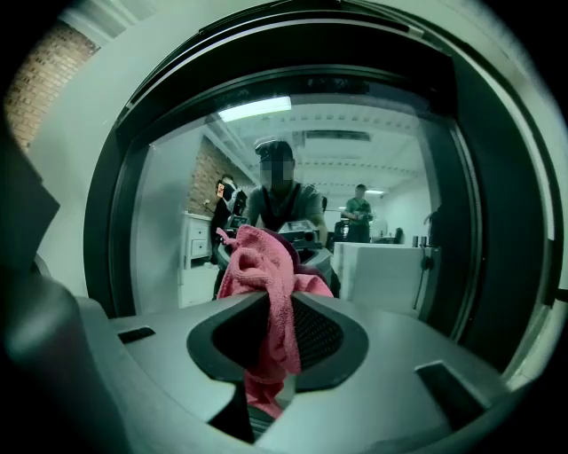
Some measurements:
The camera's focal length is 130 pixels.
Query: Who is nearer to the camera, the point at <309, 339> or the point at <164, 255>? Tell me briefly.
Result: The point at <309, 339> is nearer.
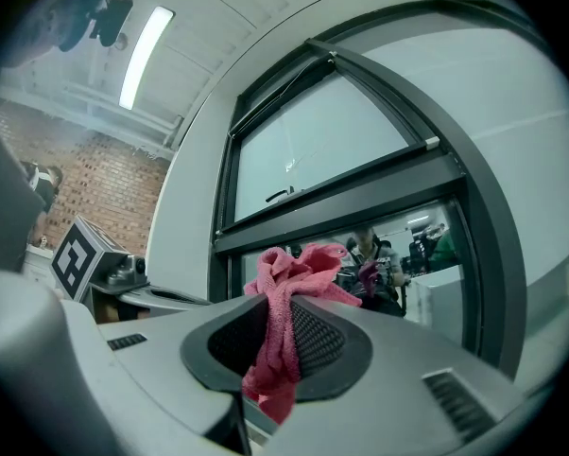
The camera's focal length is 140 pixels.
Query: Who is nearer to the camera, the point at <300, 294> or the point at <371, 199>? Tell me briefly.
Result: The point at <300, 294> is nearer.
